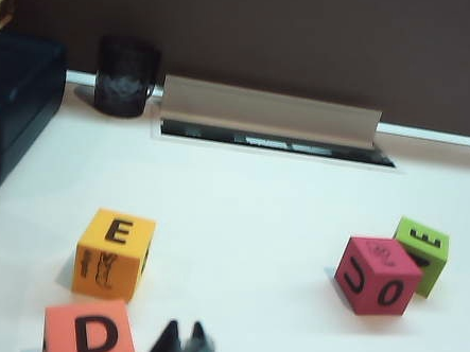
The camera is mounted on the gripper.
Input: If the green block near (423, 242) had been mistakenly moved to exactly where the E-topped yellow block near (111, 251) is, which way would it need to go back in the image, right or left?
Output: Right.
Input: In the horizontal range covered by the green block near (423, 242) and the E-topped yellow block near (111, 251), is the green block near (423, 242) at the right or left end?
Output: Right.
